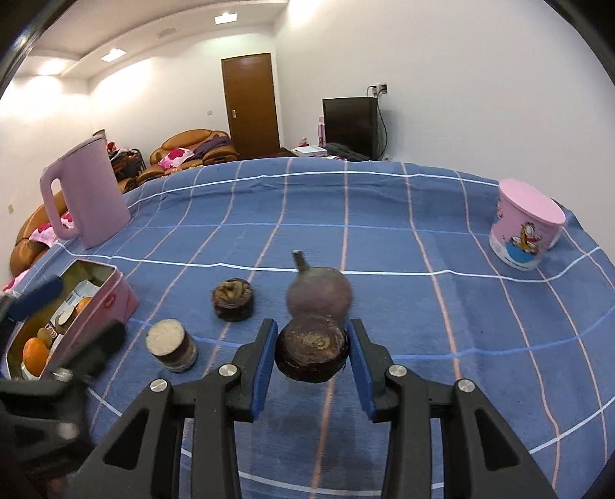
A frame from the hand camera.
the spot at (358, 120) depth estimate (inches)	55.1
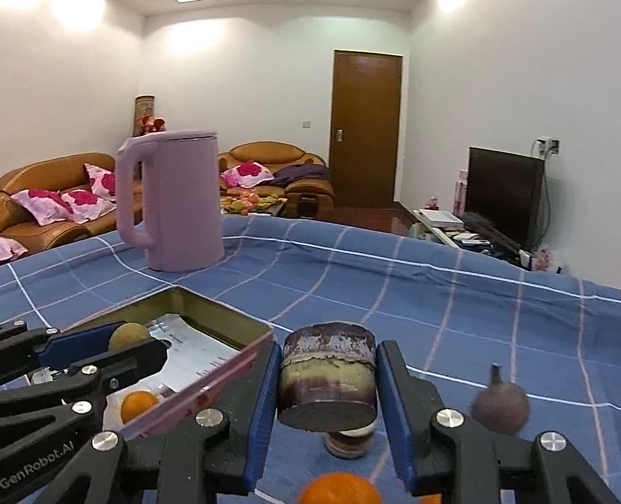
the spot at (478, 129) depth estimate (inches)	87.8
